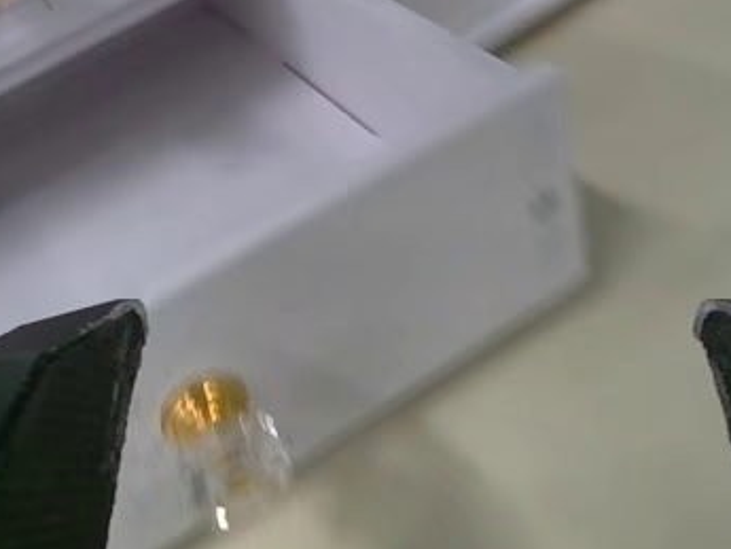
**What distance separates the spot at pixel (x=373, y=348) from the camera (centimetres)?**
15.8

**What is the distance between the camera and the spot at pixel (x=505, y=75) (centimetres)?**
14.6

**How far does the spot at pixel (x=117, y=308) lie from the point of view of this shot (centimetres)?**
9.4

